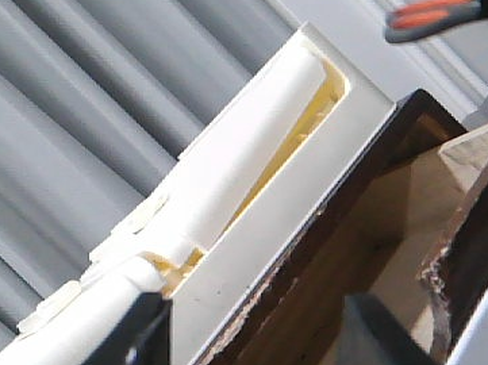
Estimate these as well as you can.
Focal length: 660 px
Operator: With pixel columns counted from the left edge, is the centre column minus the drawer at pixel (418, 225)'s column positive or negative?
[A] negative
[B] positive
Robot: [A] negative
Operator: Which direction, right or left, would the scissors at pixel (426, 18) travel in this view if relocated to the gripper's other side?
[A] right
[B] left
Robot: [B] left
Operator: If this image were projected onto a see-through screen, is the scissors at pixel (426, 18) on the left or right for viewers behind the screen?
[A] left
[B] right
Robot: [A] left
